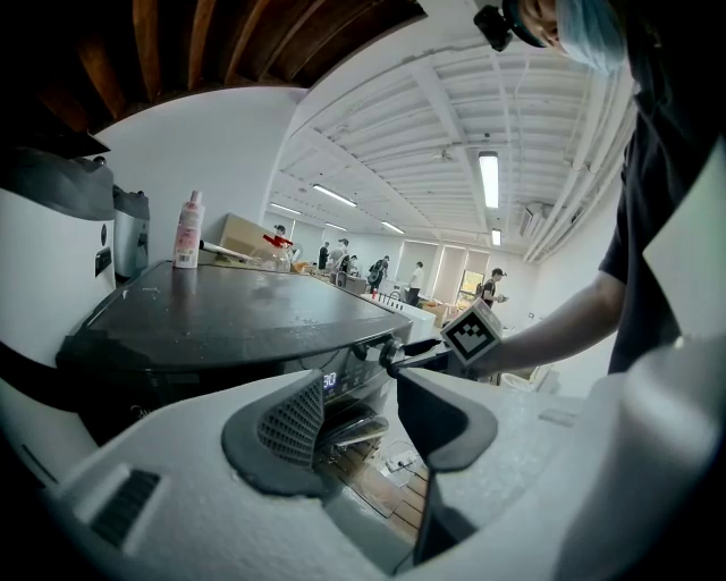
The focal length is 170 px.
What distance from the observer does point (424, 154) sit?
1955 millimetres

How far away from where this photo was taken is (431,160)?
2035mm

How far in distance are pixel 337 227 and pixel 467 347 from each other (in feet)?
18.268

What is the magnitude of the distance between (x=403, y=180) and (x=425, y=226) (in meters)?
2.056

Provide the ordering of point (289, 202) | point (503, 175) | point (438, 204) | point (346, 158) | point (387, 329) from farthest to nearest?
point (289, 202) → point (438, 204) → point (346, 158) → point (503, 175) → point (387, 329)

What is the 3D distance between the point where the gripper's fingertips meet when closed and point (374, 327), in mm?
215

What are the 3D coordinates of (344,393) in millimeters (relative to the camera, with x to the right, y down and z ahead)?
(-33, 170, 252)

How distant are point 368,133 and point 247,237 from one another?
198.4 centimetres

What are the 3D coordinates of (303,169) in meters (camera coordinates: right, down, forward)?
(-1.289, -2.502, 3.088)

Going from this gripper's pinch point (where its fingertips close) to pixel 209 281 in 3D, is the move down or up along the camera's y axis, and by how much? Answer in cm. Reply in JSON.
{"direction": "up", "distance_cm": 6.8}

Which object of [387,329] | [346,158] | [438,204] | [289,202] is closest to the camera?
[387,329]

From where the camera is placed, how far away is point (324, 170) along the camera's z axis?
301.8 cm

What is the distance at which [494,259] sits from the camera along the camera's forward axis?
3.994 metres

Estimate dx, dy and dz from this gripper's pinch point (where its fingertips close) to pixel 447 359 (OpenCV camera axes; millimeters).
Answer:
(123, 59, 136)

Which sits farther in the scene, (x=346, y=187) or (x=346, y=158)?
(x=346, y=187)

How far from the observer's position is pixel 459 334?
232mm

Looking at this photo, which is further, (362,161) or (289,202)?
(289,202)

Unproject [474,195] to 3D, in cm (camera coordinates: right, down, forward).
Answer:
(169.1, -142.5, 219.1)

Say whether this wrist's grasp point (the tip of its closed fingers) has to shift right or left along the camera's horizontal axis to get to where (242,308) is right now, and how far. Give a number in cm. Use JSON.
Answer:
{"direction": "left", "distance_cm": 21.0}

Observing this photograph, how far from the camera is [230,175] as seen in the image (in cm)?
100.3

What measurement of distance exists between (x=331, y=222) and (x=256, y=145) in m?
4.291

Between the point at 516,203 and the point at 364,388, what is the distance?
356.6 centimetres

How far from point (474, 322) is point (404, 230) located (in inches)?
191.20

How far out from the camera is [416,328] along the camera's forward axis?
278.6 centimetres

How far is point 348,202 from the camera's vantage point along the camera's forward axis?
152.26 inches

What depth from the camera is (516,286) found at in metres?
3.616

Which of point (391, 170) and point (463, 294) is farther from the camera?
point (463, 294)
